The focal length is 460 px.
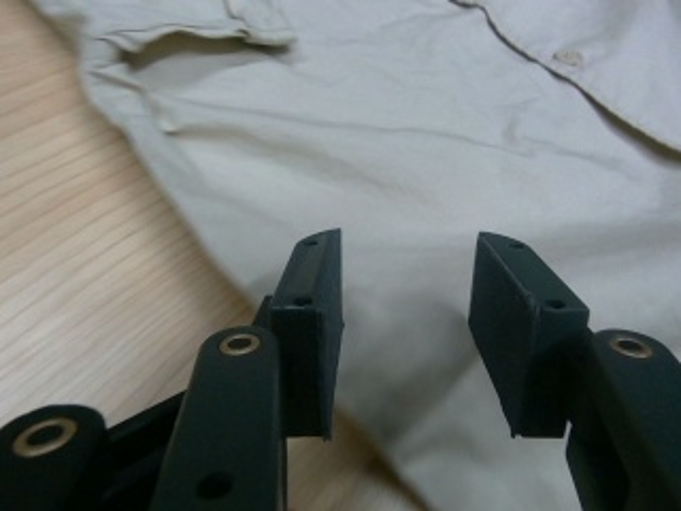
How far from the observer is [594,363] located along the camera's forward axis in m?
0.066

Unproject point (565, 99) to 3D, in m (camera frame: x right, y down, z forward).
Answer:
(0.103, -0.072, 0.206)

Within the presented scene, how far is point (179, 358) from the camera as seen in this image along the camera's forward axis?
12.2 centimetres

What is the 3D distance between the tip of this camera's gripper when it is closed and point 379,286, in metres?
0.017

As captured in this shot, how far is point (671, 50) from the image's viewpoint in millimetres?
246

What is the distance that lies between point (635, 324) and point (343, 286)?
0.303 ft

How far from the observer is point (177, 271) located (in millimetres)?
133

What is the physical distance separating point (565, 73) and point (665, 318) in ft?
0.428

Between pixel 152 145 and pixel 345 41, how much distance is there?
0.318 feet

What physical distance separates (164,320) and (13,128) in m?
0.081

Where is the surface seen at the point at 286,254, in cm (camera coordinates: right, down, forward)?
(-1.5, 0.0, 13.0)

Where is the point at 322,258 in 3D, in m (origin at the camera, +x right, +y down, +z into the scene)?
(-0.003, 0.001, 0.093)

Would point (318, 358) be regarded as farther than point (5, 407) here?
No

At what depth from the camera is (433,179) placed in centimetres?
16.8

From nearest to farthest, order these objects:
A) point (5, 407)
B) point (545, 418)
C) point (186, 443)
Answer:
1. point (186, 443)
2. point (545, 418)
3. point (5, 407)

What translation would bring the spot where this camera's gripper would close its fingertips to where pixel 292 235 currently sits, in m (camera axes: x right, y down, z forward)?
(-0.030, -0.014, 0.026)

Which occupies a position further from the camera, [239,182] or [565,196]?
[565,196]

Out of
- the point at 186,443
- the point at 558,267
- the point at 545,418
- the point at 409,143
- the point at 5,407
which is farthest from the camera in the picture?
the point at 409,143

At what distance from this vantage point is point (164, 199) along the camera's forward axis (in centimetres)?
14.4

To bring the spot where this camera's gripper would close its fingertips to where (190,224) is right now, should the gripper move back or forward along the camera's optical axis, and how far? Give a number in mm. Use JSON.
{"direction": "forward", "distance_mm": 22}

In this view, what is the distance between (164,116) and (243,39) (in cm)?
5.1

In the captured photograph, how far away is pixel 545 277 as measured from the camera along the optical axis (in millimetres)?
82

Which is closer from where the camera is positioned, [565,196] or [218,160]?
[218,160]

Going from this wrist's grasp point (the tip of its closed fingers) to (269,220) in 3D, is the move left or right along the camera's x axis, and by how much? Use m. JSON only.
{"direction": "left", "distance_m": 0.038}

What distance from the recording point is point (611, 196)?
0.179 meters

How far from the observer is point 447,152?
17.6cm
